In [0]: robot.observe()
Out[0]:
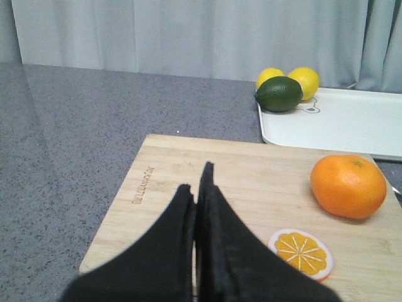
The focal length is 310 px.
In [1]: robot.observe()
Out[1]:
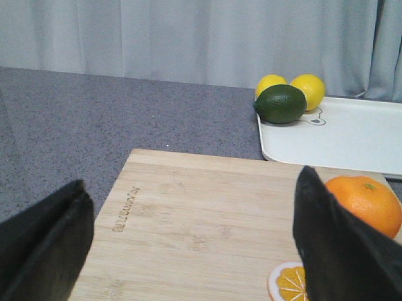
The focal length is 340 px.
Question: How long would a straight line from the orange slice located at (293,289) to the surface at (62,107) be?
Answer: 49.0 cm.

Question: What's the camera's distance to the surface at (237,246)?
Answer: 32.4 cm.

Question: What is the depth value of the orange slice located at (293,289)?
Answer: 28.2 cm.

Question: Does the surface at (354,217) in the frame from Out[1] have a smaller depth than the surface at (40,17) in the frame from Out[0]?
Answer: Yes.

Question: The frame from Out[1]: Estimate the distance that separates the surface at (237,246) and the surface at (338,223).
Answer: 24.9 cm.

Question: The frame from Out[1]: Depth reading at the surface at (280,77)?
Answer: 63.8 cm.

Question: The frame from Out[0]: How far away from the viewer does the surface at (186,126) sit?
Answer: 53.5 cm.

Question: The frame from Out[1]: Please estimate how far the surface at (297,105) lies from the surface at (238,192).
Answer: 23.0 cm.

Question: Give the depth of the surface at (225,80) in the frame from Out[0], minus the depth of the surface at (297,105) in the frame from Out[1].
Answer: 20.0 cm.

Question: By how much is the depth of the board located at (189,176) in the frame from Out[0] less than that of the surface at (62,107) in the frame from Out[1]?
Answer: 21.7 cm.

